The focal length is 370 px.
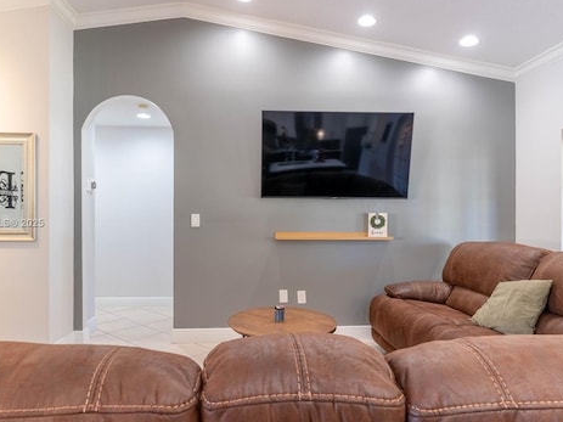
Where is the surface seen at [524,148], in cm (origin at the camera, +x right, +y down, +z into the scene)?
(249, -63, 383)

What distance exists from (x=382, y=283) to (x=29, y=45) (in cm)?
381

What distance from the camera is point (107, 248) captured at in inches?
194

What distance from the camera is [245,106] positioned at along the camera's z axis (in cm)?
364

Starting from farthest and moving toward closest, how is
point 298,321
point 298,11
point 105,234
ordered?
1. point 105,234
2. point 298,11
3. point 298,321

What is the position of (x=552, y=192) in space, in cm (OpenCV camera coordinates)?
(256, -17, 352)

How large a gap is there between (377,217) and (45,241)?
3.01 metres

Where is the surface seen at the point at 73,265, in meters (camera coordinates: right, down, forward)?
(-1.97, 0.52, 3.44)

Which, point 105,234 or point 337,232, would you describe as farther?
point 105,234

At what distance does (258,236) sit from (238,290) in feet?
1.83

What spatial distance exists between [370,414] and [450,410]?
13cm

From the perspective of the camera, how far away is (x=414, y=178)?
3.80 meters

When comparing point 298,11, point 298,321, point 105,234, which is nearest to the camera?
point 298,321

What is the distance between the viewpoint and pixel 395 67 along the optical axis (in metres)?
3.81

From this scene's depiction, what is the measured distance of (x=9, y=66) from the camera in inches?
120

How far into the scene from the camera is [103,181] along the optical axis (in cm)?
493

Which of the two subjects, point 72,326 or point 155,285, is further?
point 155,285

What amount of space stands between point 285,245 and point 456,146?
6.72 ft

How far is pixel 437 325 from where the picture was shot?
2484 millimetres

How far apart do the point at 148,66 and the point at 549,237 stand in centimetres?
416

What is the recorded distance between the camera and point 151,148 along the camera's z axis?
4982 millimetres

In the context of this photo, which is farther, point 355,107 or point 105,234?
point 105,234

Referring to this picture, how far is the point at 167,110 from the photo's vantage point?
3.57 m
